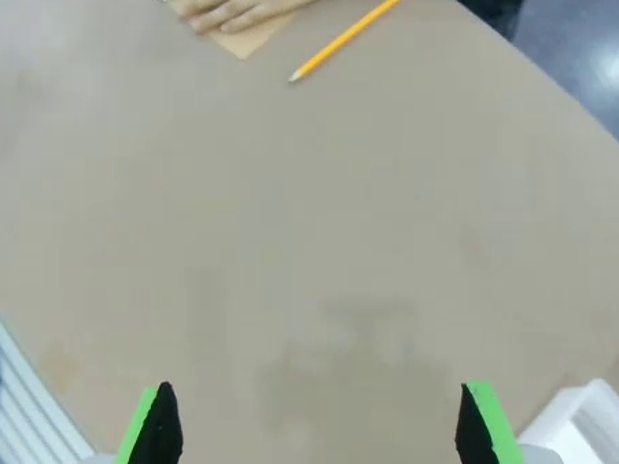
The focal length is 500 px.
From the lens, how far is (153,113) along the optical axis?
0.497 m

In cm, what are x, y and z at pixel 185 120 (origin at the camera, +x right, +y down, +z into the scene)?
(-12.6, -11.5, 49.2)

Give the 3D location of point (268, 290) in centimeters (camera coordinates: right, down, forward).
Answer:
(-3.7, 5.2, 44.7)

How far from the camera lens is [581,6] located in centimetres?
148.1

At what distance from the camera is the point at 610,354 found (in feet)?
1.334

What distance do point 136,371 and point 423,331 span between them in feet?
0.881

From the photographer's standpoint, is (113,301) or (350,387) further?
(113,301)

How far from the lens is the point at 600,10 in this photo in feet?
4.836

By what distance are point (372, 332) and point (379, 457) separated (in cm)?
11.3

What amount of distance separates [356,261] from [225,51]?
0.863 ft

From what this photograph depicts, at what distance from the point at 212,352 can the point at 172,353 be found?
0.039 metres

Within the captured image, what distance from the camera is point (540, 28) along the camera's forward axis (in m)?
1.465

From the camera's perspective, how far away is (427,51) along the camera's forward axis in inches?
19.26

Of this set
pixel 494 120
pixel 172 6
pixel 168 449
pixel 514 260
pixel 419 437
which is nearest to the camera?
pixel 168 449

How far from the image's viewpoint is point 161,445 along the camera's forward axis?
0.116 metres

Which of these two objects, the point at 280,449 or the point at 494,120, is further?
the point at 494,120

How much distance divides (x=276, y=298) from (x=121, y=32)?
1.182ft

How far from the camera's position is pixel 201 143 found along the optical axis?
1.590 ft

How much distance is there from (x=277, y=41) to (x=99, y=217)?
25.9cm

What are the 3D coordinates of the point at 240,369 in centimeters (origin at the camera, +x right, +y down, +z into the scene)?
(-6.2, 12.3, 43.3)

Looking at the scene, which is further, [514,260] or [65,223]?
[65,223]

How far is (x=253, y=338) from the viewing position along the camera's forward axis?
439 millimetres

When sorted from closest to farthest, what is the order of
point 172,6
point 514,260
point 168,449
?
point 168,449 → point 514,260 → point 172,6
